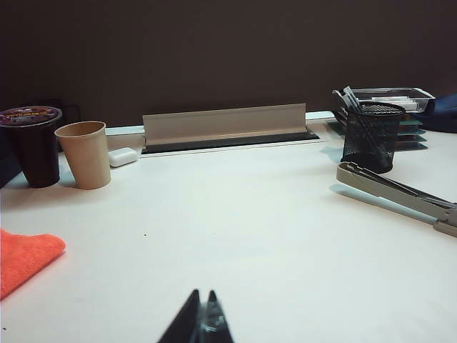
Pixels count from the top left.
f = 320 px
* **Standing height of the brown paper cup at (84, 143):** 92 mm
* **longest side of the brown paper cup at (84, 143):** 110 mm
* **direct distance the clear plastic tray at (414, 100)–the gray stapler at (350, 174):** 317 mm
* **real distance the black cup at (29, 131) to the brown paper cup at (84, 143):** 81 mm
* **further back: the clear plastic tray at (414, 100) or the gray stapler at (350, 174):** the clear plastic tray
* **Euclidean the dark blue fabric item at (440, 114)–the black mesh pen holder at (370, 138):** 280 mm
